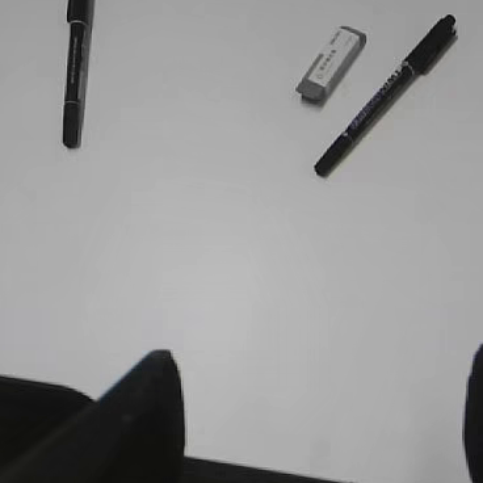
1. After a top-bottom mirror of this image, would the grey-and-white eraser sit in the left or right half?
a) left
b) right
b
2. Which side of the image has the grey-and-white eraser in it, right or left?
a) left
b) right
b
